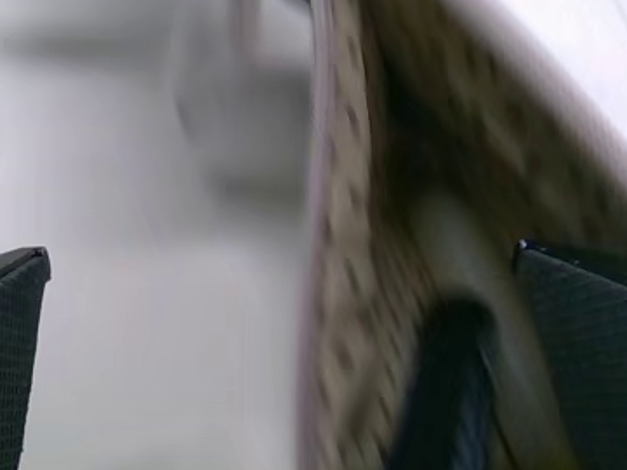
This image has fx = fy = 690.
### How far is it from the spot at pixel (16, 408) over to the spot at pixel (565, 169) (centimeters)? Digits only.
9

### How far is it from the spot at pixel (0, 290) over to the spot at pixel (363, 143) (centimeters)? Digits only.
8

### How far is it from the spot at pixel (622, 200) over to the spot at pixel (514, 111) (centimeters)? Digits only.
3

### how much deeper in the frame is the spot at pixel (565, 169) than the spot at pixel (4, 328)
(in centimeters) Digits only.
4

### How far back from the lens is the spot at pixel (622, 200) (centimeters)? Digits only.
11

